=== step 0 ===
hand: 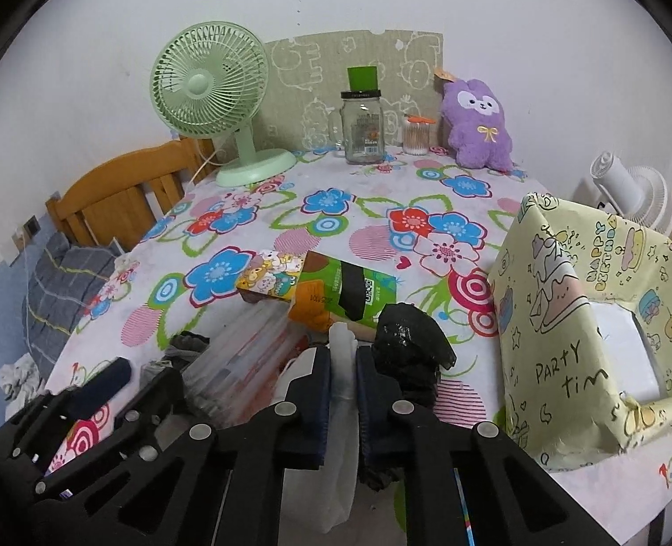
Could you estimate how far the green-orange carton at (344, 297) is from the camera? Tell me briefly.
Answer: About 17.6cm.
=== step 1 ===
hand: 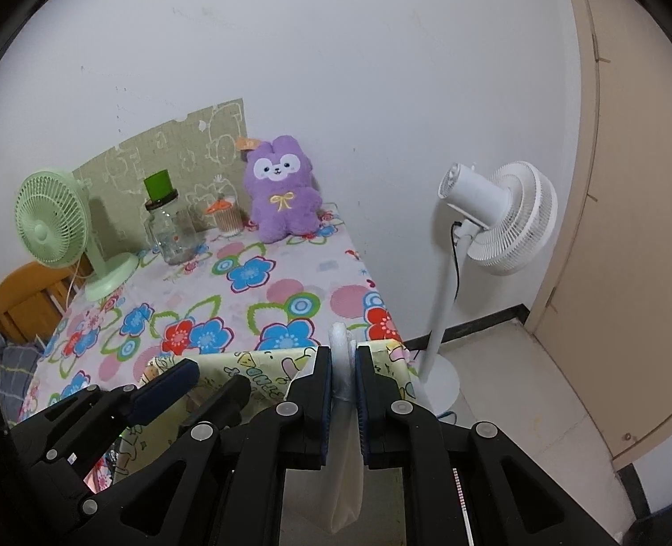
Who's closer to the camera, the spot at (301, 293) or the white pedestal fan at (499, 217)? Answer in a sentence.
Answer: The spot at (301, 293) is the nearer one.
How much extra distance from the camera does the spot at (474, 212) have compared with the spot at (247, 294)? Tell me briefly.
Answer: 14.7cm.
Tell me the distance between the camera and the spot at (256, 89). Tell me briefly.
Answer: 45.7cm from the camera.
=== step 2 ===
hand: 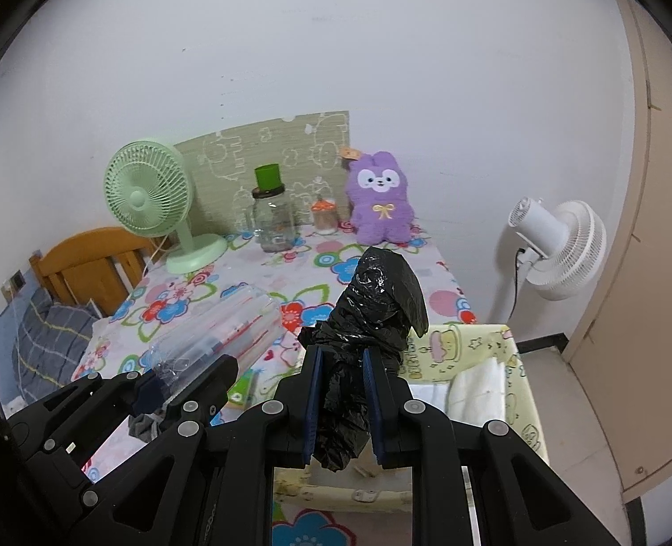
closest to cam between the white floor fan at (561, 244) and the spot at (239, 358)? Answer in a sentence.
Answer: The spot at (239, 358) is in front.
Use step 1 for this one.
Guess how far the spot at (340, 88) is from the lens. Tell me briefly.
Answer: Approximately 49.0cm.
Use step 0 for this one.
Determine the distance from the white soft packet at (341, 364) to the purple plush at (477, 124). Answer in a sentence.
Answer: It comes to 50.0cm.
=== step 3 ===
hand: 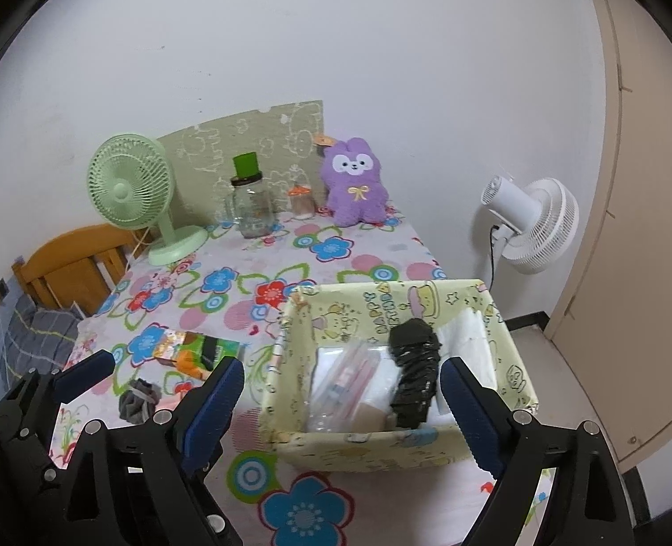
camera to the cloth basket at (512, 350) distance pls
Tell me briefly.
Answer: Somewhere near 17.6cm.
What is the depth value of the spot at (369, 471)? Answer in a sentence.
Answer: It's roughly 18.8cm from the lens.
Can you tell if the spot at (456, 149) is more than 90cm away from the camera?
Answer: No
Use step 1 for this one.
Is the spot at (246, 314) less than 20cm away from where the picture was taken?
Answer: No
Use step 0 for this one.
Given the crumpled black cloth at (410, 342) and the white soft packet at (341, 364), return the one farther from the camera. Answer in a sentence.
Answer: The crumpled black cloth lies farther out.
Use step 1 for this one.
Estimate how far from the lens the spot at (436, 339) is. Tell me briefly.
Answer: 81.1cm from the camera.
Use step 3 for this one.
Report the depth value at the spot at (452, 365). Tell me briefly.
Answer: 10.0cm or so.
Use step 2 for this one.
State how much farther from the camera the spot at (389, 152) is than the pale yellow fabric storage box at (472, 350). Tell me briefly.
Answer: 37.0cm, approximately.
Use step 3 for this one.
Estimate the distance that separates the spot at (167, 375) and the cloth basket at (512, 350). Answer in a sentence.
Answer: That's roughly 39.5cm.
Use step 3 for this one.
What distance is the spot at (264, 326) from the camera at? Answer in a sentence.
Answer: The camera is 36.4cm from the spot at (264, 326).
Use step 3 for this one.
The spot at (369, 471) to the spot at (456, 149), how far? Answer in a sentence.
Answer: I'd say 75.1cm.
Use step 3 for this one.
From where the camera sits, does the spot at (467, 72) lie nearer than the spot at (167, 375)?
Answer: No
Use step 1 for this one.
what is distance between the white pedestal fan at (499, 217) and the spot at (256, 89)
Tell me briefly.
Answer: Close to 58.3cm.
